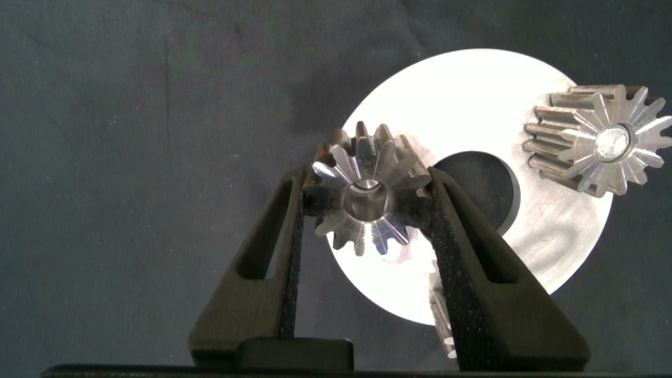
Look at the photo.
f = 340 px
Depth to the spot at pixel (348, 28), please. No need to be exact.
Roughly 150 millimeters
By what amount is the silvery gear at pixel (366, 200) deeper than the spot at pixel (209, 353)? No need to be exact.
Roughly 53 millimeters
Which lies at the greater depth: the spot at pixel (597, 91) or the spot at pixel (252, 202)?
The spot at pixel (252, 202)
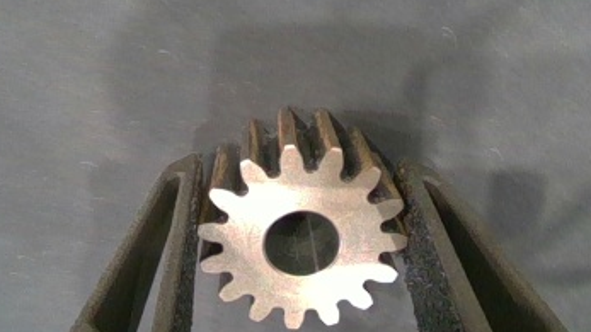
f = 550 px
Depth to the silvery planetary gear at pixel (300, 240), please. No need to be exact.
Roughly 126 millimeters
Which lies at the greater depth: the spot at pixel (486, 263) or the spot at pixel (382, 242)?
The spot at pixel (382, 242)
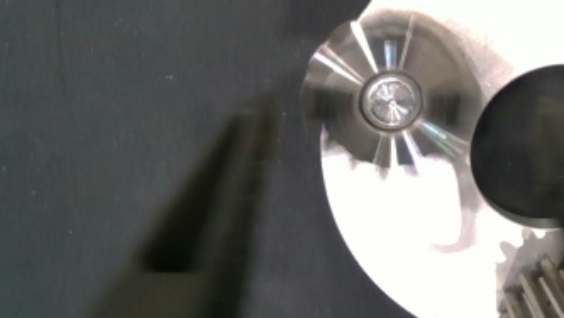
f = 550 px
Depth to the spot at pixel (370, 288), please. No need to be exact.
Roughly 182 millimeters
Which lies at the greater depth: the spot at pixel (300, 180) or the spot at pixel (385, 56)?
The spot at pixel (300, 180)
